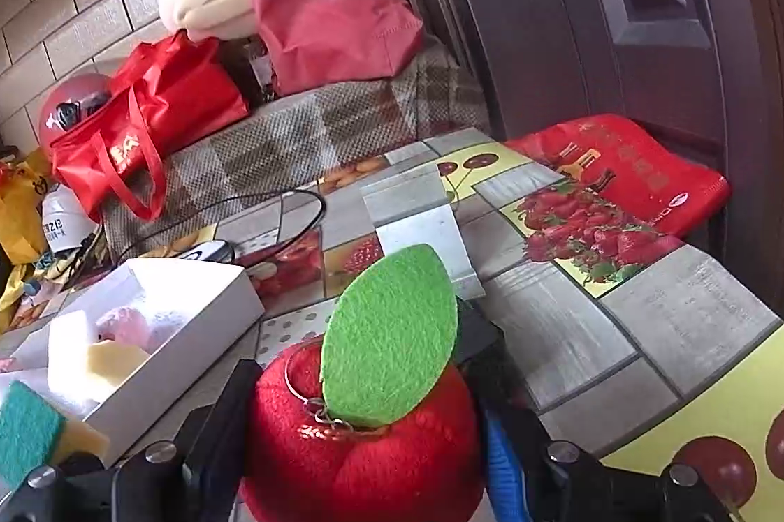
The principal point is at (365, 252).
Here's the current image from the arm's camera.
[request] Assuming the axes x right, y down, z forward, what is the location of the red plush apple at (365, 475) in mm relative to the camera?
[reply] (1, 41, 74)
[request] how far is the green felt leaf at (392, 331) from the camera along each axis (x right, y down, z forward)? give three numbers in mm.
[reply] (6, 14, 82)
